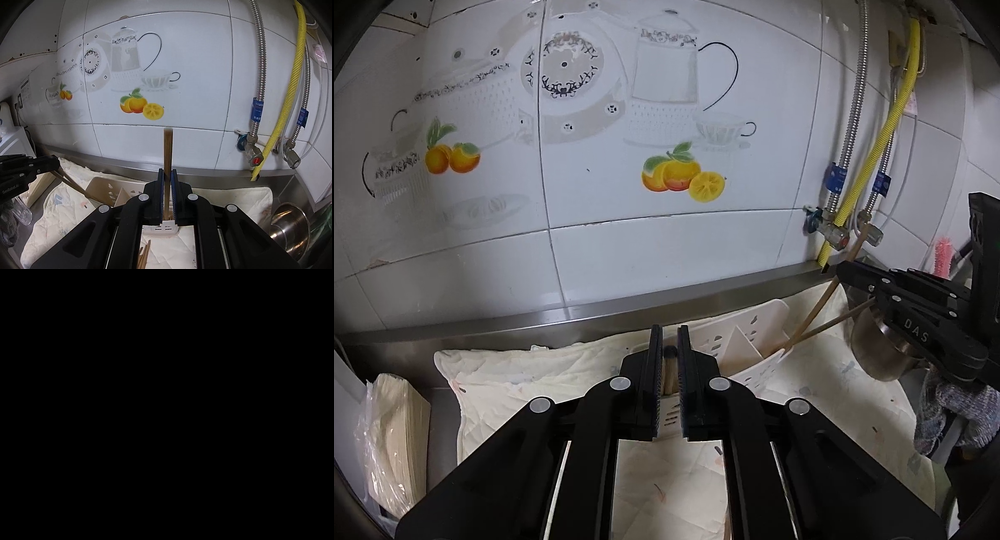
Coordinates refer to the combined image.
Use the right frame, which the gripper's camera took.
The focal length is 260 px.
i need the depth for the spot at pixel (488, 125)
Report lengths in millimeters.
162mm
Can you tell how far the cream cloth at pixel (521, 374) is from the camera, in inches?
10.9in
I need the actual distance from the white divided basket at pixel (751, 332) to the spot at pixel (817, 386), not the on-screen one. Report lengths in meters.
0.176m
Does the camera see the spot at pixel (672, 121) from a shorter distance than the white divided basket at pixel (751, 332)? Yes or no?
yes
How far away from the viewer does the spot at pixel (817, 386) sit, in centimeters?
34.1cm
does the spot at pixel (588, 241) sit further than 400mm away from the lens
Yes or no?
no
